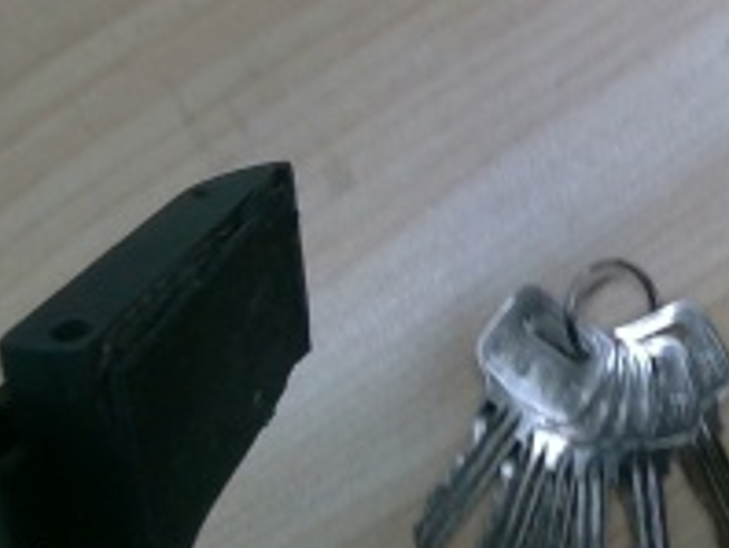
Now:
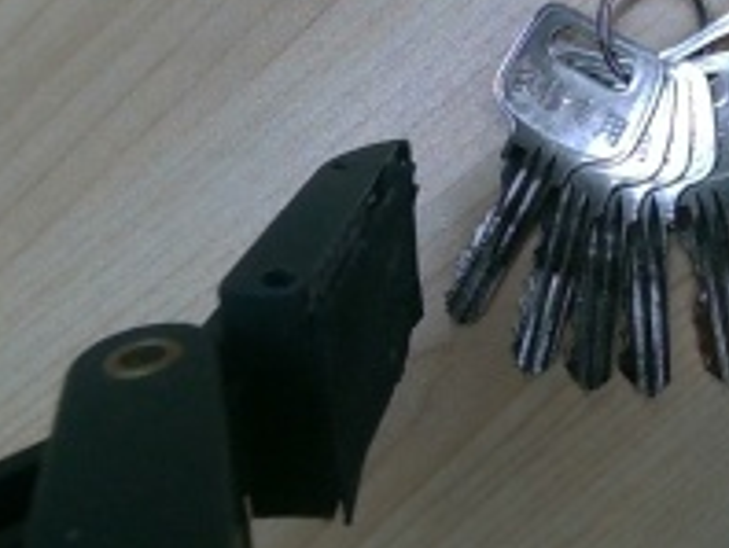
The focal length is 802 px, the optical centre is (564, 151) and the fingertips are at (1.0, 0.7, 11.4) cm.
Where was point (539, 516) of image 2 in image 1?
out of view
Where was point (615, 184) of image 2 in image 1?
[567, 442]
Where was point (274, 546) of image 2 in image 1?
out of view
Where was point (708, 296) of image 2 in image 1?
out of view
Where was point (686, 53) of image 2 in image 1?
[635, 337]
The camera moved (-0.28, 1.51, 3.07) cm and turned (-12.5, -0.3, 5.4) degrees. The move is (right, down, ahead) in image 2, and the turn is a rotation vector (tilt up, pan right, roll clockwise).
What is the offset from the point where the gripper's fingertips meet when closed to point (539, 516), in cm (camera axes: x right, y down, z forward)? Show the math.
Match in image 1: out of view, so can't triangulate
Estimated depth ≈ 12.7 cm
Right of the camera = (x - centre x) * depth / focal length = (539 - 564) * 12.7 / 802 = -0.4 cm
Down from the camera = (y - centre y) * depth / focal length = (516 - 151) * 12.7 / 802 = 5.8 cm
Offset = (right, down, depth) - fingertips = (-0.4, 5.8, 12.7) - (1.0, 0.7, 11.4) = (-1.4, 5.1, 1.3) cm
Would the fingertips close on that exact spot? no
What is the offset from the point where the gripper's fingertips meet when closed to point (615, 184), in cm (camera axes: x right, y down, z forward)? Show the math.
Match in image 1: (567, 442)
Lens distortion: small
With the camera's turn undone = (567, 442) rotated by (12.5, 0.3, -5.4) degrees = (589, 254)
Shift in y = 254 - 184 = 70 px
Pixels from centre = 254 - 151 = 103 px
Depth = (focal length * move down - pixels from centre * move ahead) / shift = (802 * 1.51 - 103 * 3.07) / 70 = (1211.02 - 316.21) / 70 = 894.81 / 70 = 12.8 cm
Right of the camera = (x - centre x) * depth / focal length = (615 - 564) * 12.8 / 802 = 0.8 cm
Down from the camera = (y - centre y) * depth / focal length = (184 - 151) * 12.8 / 802 = 0.5 cm
Offset = (right, down, depth) - fingertips = (0.8, 0.5, 12.8) - (1.0, 0.7, 11.4) = (-0.2, -0.2, 1.4) cm
Would the fingertips close on that exact spot? maybe
